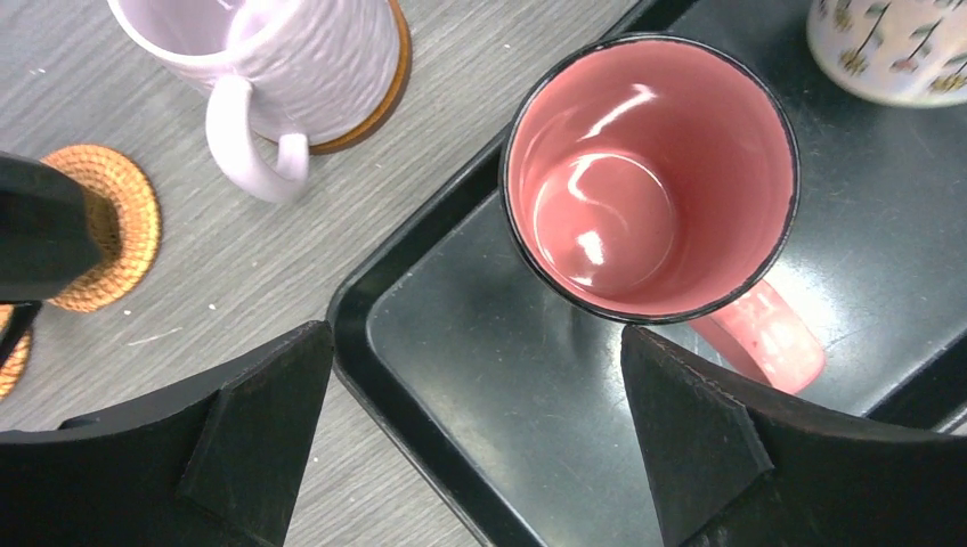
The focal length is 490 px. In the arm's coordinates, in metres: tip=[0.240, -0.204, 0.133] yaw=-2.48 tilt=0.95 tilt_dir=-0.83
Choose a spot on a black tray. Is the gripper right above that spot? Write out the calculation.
Black tray: pixel (478, 369)
Where the gripper would land: (503, 326)
Gap right in the picture ≈ -0.013 m
Gap up in the picture ≈ -0.024 m
Picture right, in the arm's axes = (cos(yaw), sin(yaw)) = (cos(-2.48), sin(-2.48)) = (-0.789, -0.614)
Picture up, in the arm's axes = (-sin(yaw), cos(yaw)) = (0.614, -0.789)
Move = gap right · picture right + gap up · picture up = -0.013 · (-0.789, -0.614) + (-0.024) · (0.614, -0.789) = (-0.004, 0.027) m
New position = tip + move = (0.240, -0.204) + (-0.004, 0.027) = (0.236, -0.177) m
Distance to move = √((-0.004)² + 0.027²) = 0.027 m
Lined up (within 0.02 m)? 0.027 ≥ 0.02, so no
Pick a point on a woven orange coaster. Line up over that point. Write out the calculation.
Woven orange coaster: pixel (119, 193)
Where the gripper would land: (503, 326)
Gap right in the picture ≈ -0.225 m
Gap up in the picture ≈ 0.077 m
Picture right, in the arm's axes = (cos(yaw), sin(yaw)) = (cos(-2.48), sin(-2.48)) = (-0.789, -0.614)
Picture up, in the arm's axes = (-sin(yaw), cos(yaw)) = (0.614, -0.789)
Move = gap right · picture right + gap up · picture up = -0.225 · (-0.789, -0.614) + 0.077 · (0.614, -0.789) = (0.225, 0.077) m
New position = tip + move = (0.240, -0.204) + (0.225, 0.077) = (0.465, -0.127) m
Distance to move = √(0.225² + 0.077²) = 0.238 m
Lined up before the move (within 0.02 m)? 0.238 ≥ 0.02, so no
